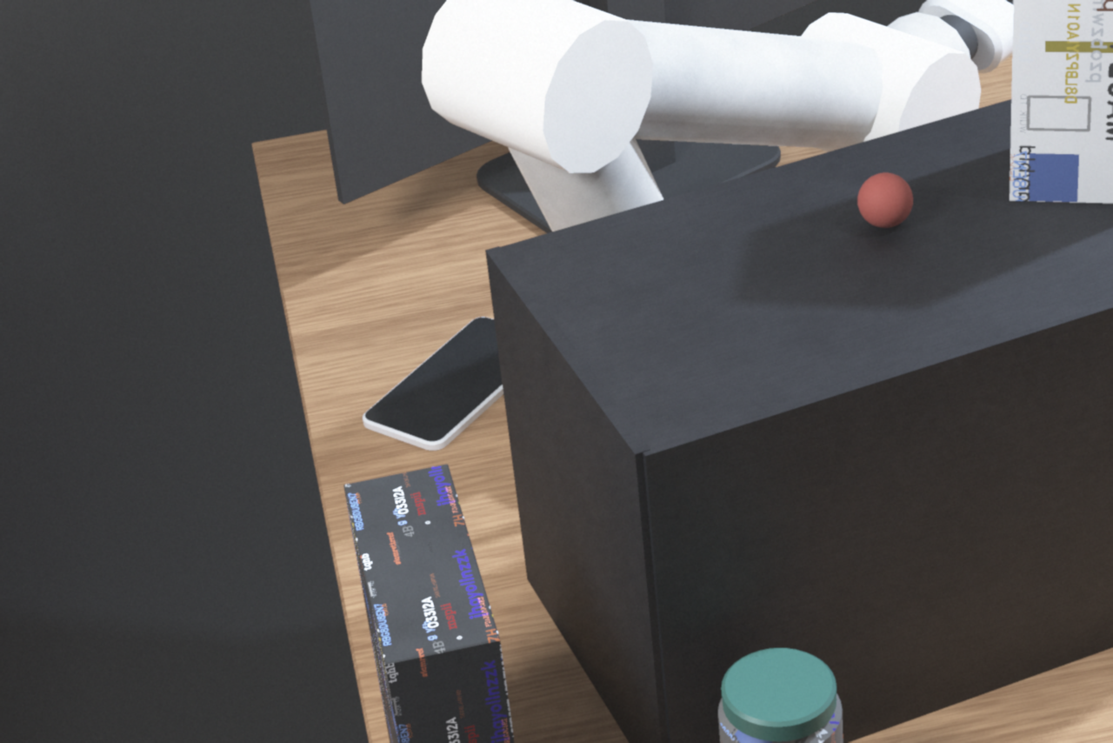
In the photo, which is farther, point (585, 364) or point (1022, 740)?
point (1022, 740)

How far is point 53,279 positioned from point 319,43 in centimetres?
177.9

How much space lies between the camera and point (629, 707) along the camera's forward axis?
1474mm

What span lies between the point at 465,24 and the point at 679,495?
1.217ft

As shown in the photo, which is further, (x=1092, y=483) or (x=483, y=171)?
(x=483, y=171)

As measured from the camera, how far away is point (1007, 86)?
6.949 feet

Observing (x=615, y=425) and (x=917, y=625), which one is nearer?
(x=615, y=425)

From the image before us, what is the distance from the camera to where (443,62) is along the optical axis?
1537 millimetres

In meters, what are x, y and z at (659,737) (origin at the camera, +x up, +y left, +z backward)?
(-0.214, -0.060, -1.426)

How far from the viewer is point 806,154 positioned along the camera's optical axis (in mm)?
2055

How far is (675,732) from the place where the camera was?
1421 millimetres

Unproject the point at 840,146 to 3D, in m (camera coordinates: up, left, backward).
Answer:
(0.162, -0.205, -1.754)

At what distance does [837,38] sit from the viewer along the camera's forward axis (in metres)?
1.772

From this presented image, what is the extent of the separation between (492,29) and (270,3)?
2719 mm

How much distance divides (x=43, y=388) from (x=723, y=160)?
4.931ft

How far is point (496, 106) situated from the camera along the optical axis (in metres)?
1.514

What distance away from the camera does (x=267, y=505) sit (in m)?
3.021
